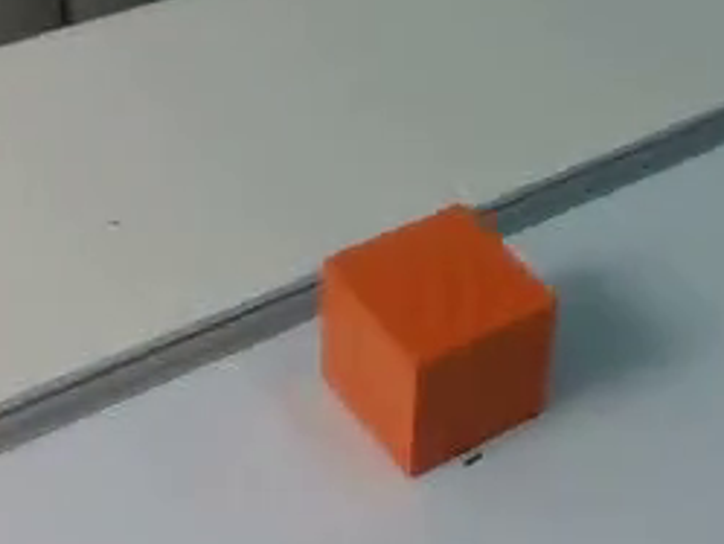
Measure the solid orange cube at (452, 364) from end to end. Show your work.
Real span ≈ 6.8 cm
Opposite edges: (388, 234), (489, 437)
Apparent span = √((489 - 388)² + (437 - 234)²) = 227 px
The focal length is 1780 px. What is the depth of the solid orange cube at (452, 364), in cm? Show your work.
Depth = focal length × real span / apparent span = 1780 × 6.8 / 227 = 53.3 cm
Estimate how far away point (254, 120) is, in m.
0.636
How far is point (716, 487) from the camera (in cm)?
53.2
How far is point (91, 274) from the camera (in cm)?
57.2
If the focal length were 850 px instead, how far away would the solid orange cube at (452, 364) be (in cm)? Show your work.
Depth = focal length × real span / apparent span = 850 × 6.8 / 227 = 25.5 cm
